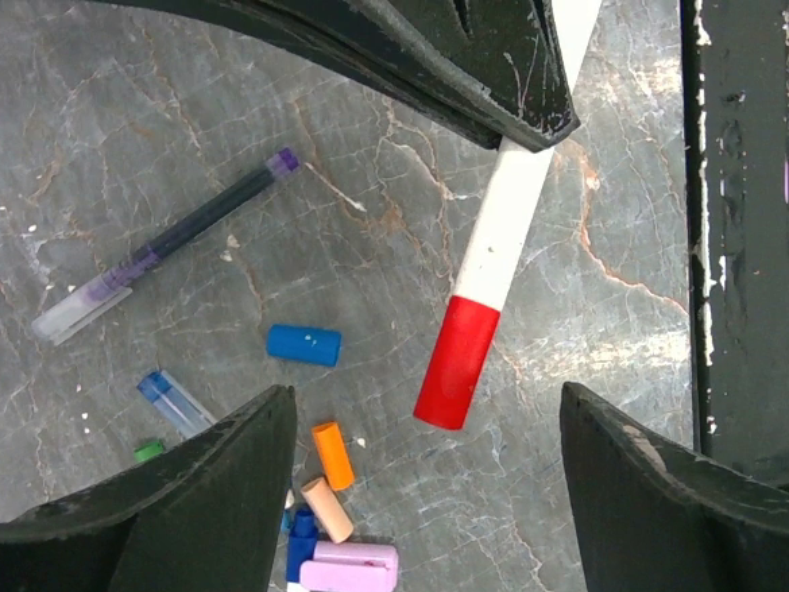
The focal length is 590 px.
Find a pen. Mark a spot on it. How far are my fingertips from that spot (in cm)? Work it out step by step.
Where the fingertips would meet: at (426, 398), depth: about 14.9 cm
Pen: at (104, 290), depth: about 25.9 cm
Forward = object depth - fingertip depth = 25.9 - 14.9 = 11.0 cm
Right of the fingertips: about -14.5 cm
Down from the fingertips: about -3.4 cm
Distance = sqrt(forward^2 + right^2 + down^2) = sqrt(11.0^2 + (-14.5)^2 + (-3.4)^2) = 18.5 cm
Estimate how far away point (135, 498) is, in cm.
8.0
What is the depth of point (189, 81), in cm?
25.5
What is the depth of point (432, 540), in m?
0.286
